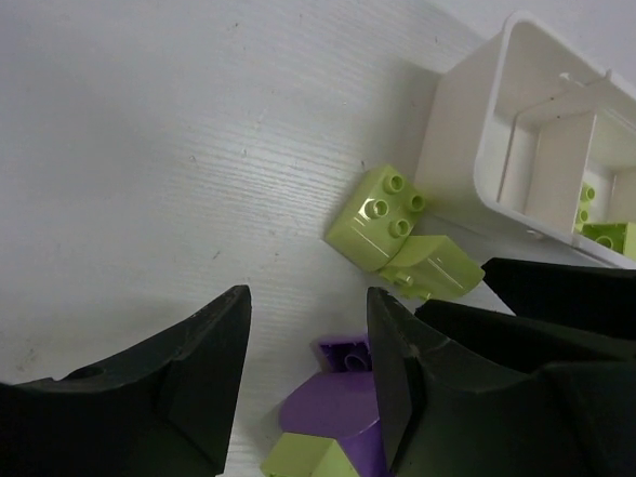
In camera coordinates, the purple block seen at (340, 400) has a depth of 18.2 cm.
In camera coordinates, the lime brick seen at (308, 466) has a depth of 15.7 cm.
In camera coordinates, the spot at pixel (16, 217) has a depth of 16.8 cm.
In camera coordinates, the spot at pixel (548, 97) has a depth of 25.0 cm.
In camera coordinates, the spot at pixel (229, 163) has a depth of 20.2 cm.
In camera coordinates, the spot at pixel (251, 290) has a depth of 20.5 cm.
